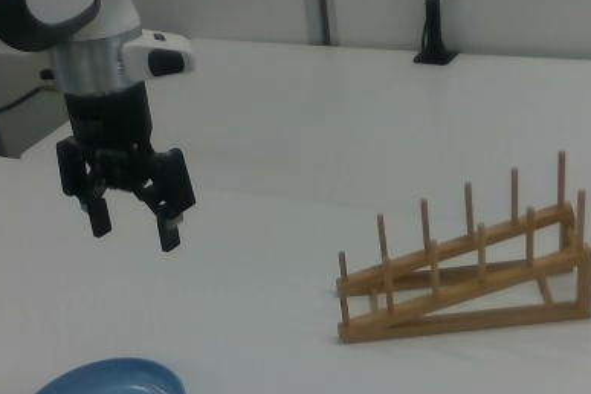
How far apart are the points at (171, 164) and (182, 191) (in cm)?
3.4
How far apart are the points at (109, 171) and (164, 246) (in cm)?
9.0
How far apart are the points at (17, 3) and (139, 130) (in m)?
0.185
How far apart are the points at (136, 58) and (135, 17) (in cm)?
3.9
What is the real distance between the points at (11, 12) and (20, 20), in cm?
0.9
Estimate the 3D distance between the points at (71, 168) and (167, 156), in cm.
12.7
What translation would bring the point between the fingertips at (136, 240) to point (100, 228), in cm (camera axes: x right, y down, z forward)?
-4.0, -1.3, 1.4
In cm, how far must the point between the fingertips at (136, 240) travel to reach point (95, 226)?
4.7
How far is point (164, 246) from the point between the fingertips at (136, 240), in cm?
4.8
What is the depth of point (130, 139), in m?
0.859
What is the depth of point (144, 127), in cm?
86.8
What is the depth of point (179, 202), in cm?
87.8
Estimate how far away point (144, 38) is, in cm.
83.2
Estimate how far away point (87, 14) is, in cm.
76.9
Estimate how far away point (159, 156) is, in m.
0.857
